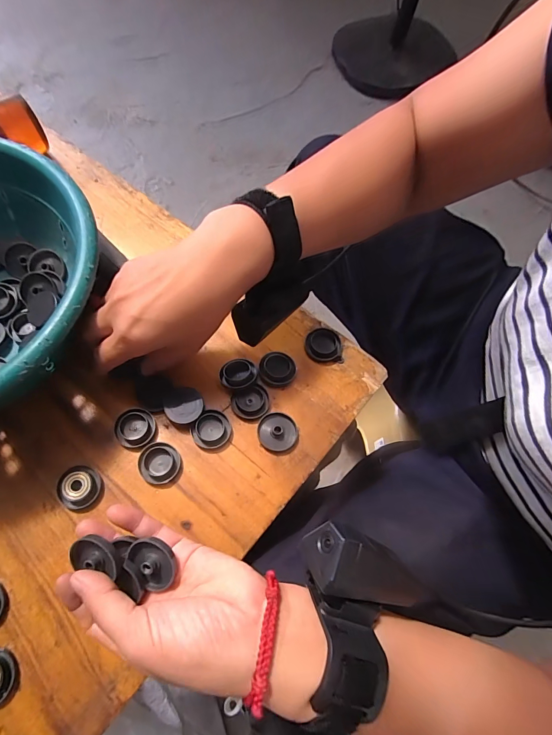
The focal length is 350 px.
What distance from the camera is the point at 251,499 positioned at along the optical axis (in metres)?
0.260

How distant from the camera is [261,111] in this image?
4.519 ft

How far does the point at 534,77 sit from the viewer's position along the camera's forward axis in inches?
9.63

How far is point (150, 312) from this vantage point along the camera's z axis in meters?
0.227

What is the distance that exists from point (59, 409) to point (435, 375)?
1.439 feet

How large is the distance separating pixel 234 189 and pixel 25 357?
43.83 inches

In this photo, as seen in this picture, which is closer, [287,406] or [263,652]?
[263,652]

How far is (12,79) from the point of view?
142.5 cm

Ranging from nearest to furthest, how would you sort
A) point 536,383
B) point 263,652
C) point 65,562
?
point 263,652
point 65,562
point 536,383

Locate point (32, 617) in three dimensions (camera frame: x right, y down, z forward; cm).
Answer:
(-17.0, 17.6, 20.4)

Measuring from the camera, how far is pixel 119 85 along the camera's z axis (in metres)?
1.408

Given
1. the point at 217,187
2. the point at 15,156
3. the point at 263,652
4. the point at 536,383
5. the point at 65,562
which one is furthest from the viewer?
the point at 217,187

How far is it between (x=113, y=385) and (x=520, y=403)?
31.5 cm

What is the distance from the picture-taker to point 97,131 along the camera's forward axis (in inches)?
50.92

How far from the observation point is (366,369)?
328mm

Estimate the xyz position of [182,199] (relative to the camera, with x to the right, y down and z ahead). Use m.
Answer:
(-0.301, -0.504, 1.133)

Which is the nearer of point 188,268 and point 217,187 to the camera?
point 188,268

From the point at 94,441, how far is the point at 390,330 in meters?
0.396

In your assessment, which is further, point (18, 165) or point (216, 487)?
point (18, 165)

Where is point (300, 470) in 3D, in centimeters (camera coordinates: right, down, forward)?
(1.8, 8.7, 27.7)

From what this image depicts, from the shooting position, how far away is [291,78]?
1.484m

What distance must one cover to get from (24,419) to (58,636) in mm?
167

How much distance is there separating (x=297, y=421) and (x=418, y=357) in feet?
0.855
